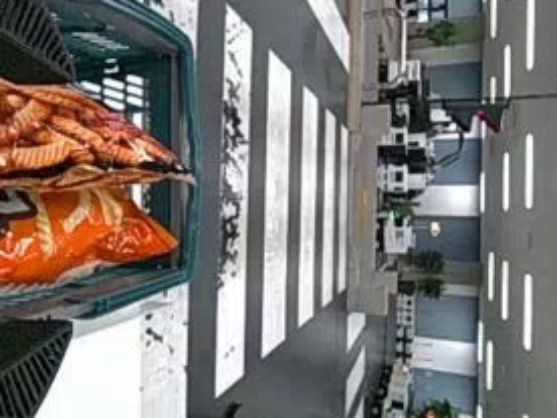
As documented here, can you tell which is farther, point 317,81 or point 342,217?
point 342,217

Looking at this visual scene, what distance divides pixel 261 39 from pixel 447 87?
42.480ft

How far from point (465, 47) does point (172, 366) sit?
1505.3cm

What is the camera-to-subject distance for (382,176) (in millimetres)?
9026

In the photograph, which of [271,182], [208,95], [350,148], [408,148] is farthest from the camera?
[408,148]

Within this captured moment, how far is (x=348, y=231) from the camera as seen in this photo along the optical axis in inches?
251.62

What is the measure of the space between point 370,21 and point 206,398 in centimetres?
675.3

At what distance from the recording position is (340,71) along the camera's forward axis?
18.575 feet

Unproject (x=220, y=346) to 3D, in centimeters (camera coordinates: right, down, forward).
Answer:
(-33.7, 79.5, 252.2)

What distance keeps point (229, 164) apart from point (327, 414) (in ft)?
13.438

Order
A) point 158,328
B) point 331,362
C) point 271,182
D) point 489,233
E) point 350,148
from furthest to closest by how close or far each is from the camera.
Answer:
1. point 489,233
2. point 350,148
3. point 331,362
4. point 271,182
5. point 158,328

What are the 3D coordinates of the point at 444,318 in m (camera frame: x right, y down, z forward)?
(5.221, 3.453, 14.465)

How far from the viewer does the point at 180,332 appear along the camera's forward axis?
2.092m

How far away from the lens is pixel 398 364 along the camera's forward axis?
13.293m

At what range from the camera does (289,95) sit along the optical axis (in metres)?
3.650

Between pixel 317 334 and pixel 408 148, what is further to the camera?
pixel 408 148

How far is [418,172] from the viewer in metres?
9.610

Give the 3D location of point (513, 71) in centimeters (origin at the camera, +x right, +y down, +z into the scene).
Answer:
(464.9, -274.3, 912.3)

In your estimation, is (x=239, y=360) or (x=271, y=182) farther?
(x=271, y=182)

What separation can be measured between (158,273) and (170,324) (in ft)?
5.825

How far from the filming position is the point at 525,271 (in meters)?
8.079

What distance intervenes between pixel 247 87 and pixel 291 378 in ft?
8.366

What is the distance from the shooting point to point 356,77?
6.384 meters
